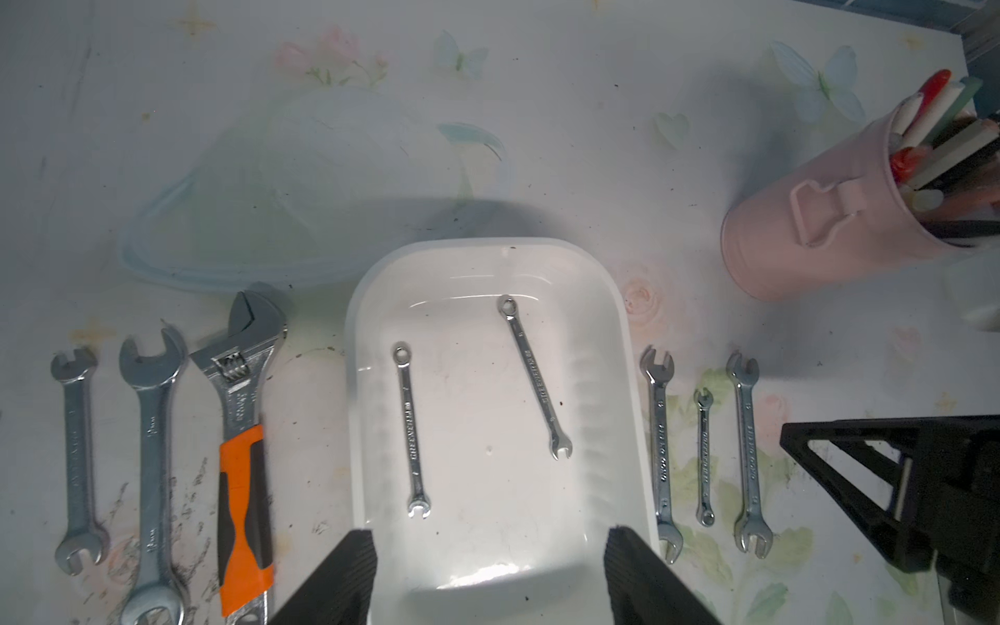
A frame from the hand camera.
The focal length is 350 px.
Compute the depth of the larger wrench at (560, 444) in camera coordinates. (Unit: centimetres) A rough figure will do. 26 centimetres
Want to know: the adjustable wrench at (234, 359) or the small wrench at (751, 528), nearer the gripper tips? the adjustable wrench
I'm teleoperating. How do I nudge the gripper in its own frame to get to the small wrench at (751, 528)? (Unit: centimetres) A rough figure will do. 21 centimetres to the right / 17 centimetres down / 12 centimetres forward
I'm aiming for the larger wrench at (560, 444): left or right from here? right
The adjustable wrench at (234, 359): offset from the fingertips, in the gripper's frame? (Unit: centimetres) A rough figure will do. 16 centimetres to the left / 3 centimetres down / 13 centimetres forward
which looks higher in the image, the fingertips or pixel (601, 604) the fingertips
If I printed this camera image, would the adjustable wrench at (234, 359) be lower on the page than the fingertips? no
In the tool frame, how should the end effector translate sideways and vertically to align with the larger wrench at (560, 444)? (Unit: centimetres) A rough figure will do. 5 centimetres to the right / 10 centimetres down
